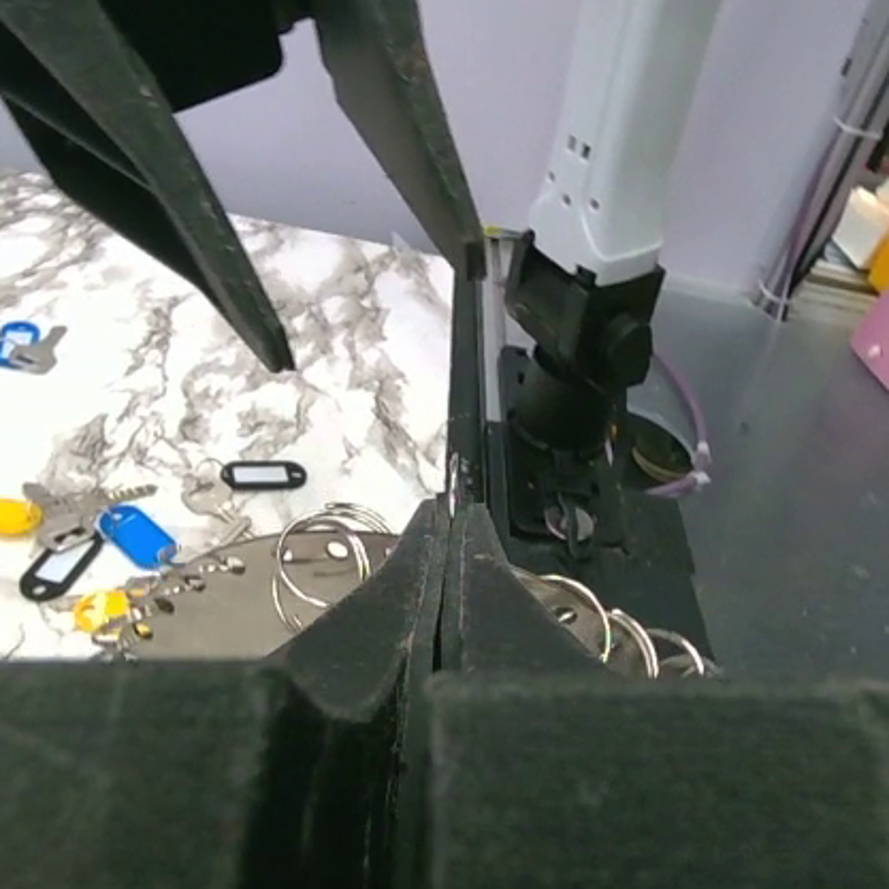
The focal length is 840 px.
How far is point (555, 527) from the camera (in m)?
0.495
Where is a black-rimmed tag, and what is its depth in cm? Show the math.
Position in the image: (54, 570)
Opposite edges: (29, 598), (85, 542)
Apparent size = √((85 − 29)² + (598 − 542)²) = 79 px
Real size ≈ 3.6 cm
Distance = focal length × real size / apparent size = 840 × 3.6 / 79 = 38.3 cm
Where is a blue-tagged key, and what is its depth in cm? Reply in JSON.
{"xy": [122, 525], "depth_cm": 42.7}
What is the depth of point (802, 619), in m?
0.492
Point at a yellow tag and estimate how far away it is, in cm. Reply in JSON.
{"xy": [7, 516], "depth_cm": 41.2}
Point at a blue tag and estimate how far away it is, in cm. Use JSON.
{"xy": [18, 333], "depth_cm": 53.0}
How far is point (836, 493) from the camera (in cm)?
60.4
